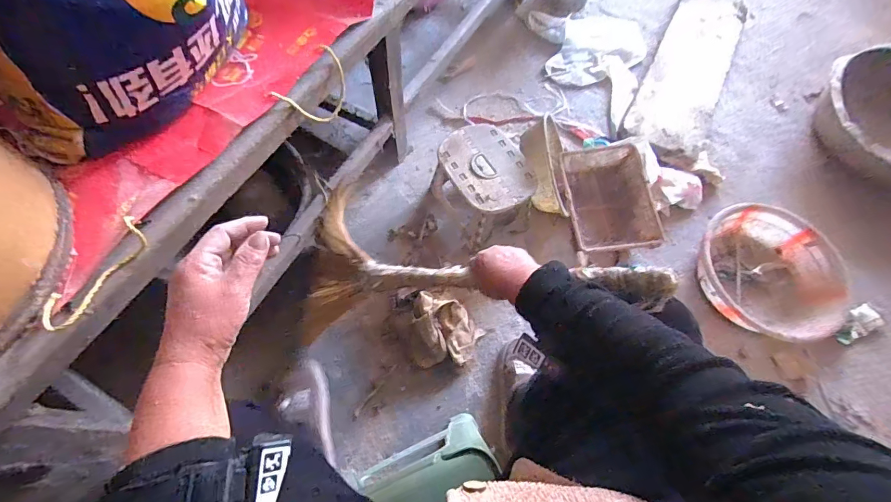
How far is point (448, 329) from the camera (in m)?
0.844
